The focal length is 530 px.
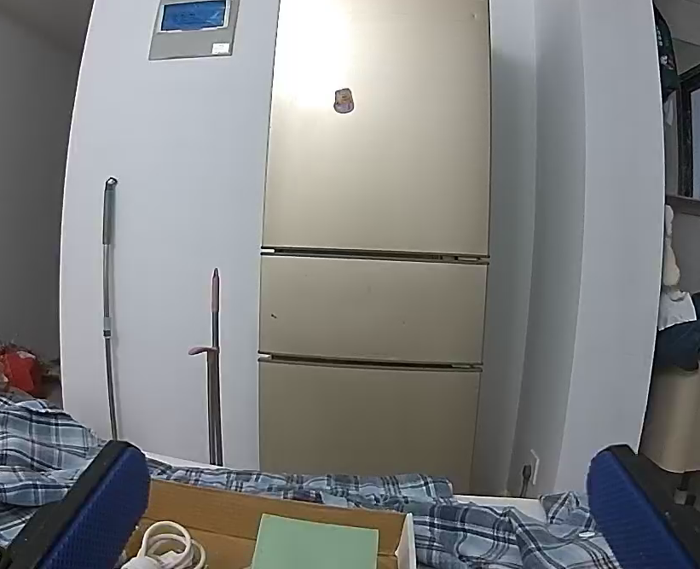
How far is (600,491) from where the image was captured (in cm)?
9.3

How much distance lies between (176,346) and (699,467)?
173.2 cm

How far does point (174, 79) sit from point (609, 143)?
1.44 meters

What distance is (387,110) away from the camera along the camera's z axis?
3.792ft

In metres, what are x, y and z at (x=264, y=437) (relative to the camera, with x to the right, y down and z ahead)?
(-0.207, 0.367, 1.218)

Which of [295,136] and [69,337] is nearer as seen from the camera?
[295,136]

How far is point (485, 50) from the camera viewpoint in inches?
44.52

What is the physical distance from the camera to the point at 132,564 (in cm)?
25.5

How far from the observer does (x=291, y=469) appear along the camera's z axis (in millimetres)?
1217

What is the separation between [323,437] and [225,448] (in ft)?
2.25

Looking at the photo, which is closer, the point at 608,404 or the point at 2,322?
the point at 608,404

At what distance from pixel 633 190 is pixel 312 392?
954 millimetres

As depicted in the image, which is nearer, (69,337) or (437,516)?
(437,516)

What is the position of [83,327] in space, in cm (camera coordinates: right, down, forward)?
(-99.0, 15.4, 177.0)

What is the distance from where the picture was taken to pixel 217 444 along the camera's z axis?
1.43 m

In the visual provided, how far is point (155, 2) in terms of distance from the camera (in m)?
1.69

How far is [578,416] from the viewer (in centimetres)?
123.7

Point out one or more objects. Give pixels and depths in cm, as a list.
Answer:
- green card (315, 558): 26.3 cm
